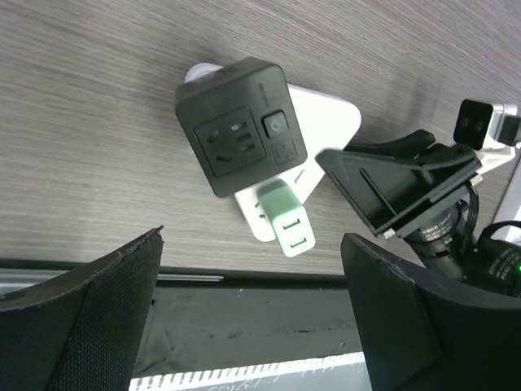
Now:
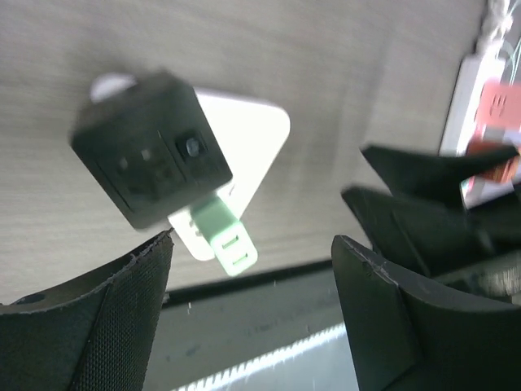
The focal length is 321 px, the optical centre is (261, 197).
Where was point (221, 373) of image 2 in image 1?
[254, 366]
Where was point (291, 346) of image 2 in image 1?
[323, 359]
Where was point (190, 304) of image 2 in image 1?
[241, 290]
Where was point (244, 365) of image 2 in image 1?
[276, 364]
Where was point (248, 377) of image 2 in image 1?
[278, 377]
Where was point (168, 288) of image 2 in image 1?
[225, 269]
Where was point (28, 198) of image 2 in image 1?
[135, 160]
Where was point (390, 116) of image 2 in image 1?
hidden
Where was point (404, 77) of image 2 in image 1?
hidden
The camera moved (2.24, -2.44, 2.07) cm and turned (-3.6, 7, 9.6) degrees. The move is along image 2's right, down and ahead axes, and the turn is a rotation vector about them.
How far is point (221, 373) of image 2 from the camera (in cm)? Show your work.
Same point in image 1: (254, 366)
Lens distortion: small
Without the rotation = (254, 366) rotated by (3.6, -7, -9.6) degrees = (242, 344)
Parallax in y = 344 - 373 = -29 px
Pixels from centre = 344 - 197 = 147 px
Depth = (focal length * move down - pixels from centre * move ahead) / parallax = (321 * (-2.44) - 147 * 2.07) / (-29) = (-783.24 - 304.29) / (-29) = -1087.53 / (-29) = 37.5 cm
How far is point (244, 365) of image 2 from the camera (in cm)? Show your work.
Same point in image 1: (276, 364)
Lens distortion: small
Without the rotation = (276, 364) rotated by (3.6, -7, -9.6) degrees = (262, 337)
Parallax in y = 337 - 365 = -28 px
Pixels from centre = 337 - 197 = 140 px
Depth = (focal length * move down - pixels from centre * move ahead) / parallax = (321 * (-2.44) - 140 * 2.07) / (-28) = (-783.24 - 289.8) / (-28) = -1073.04 / (-28) = 38.3 cm
